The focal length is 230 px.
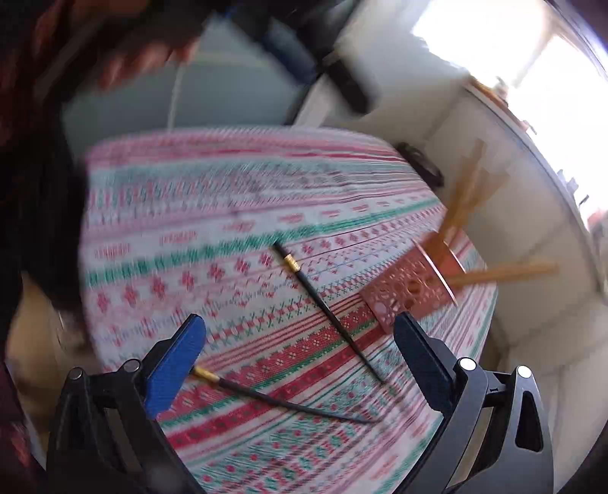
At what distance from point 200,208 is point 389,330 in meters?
0.24

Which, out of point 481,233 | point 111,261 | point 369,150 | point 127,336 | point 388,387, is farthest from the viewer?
point 481,233

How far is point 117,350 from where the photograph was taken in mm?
120

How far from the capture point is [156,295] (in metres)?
0.16

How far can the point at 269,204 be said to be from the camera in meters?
0.27

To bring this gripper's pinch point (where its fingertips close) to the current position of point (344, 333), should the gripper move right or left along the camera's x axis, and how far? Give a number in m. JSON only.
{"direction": "right", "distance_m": 0.041}

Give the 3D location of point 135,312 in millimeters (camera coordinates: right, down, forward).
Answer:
(-125, 46, 142)

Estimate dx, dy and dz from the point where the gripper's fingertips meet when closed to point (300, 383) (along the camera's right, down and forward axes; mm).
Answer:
(-1, 70, 37)

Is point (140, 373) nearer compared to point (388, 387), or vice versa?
point (140, 373)

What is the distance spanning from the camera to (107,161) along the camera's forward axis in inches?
7.87

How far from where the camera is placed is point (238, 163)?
29.2cm

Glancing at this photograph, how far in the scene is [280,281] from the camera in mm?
216

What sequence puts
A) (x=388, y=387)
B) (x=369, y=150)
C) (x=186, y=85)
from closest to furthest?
(x=388, y=387)
(x=186, y=85)
(x=369, y=150)

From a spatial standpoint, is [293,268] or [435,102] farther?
[435,102]

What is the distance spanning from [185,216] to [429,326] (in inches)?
12.68

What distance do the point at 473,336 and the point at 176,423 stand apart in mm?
430

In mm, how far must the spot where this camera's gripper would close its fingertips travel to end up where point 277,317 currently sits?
70

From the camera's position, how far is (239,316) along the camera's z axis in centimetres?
18.0

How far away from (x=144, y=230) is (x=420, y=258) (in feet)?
0.89

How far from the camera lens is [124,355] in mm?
121

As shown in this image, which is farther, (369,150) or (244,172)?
(369,150)

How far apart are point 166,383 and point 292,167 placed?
32.6cm

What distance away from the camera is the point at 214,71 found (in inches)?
10.78

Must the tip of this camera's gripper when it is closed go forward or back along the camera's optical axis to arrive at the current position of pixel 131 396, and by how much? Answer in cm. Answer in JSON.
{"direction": "back", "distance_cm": 8.5}

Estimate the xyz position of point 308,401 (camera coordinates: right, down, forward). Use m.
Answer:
(0.007, 0.120, 0.160)

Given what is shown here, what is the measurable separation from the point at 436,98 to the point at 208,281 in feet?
3.81

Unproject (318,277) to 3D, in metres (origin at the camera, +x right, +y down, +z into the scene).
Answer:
(0.019, 0.026, 0.239)
